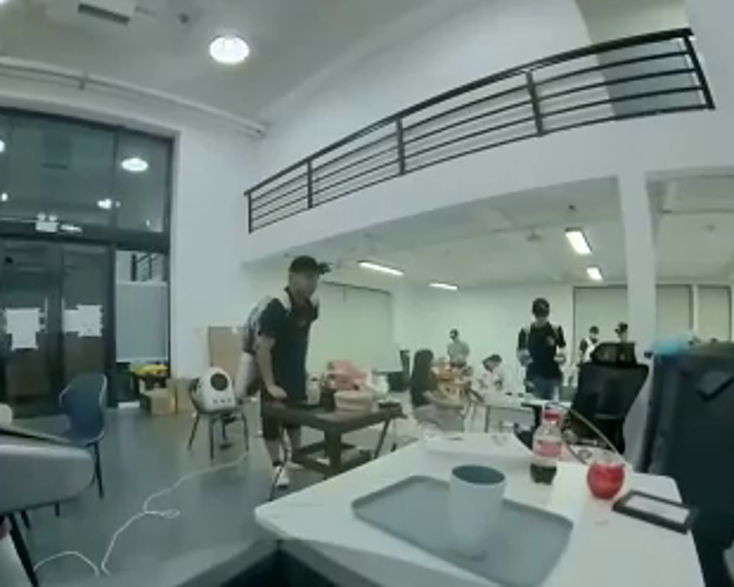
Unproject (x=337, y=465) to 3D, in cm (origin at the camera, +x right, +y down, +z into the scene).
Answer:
(-12.8, 89.0, 172.6)

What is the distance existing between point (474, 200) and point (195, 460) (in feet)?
11.496

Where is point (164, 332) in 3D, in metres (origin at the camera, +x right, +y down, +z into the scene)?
(-3.191, 0.533, 5.066)

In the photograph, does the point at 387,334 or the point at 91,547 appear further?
the point at 387,334

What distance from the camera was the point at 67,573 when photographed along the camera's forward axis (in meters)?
0.902

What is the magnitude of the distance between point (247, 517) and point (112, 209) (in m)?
5.023

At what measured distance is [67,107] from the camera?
12.970 feet

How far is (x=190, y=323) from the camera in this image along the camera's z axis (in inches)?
204.98

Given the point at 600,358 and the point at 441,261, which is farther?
the point at 441,261

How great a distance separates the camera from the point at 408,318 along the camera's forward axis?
24.587 ft

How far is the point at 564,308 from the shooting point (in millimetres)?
6453

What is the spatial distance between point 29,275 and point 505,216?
6.041 m

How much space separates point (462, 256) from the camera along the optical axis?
6.010m

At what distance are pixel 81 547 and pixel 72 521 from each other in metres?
0.318

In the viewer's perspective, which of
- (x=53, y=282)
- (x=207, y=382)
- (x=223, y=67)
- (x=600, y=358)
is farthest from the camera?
(x=223, y=67)

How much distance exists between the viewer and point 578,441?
1834 millimetres

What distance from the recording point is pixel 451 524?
0.462 metres

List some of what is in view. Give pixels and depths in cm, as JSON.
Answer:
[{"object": "tall glazed wall", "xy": [43, 285], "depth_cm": 369.0}]
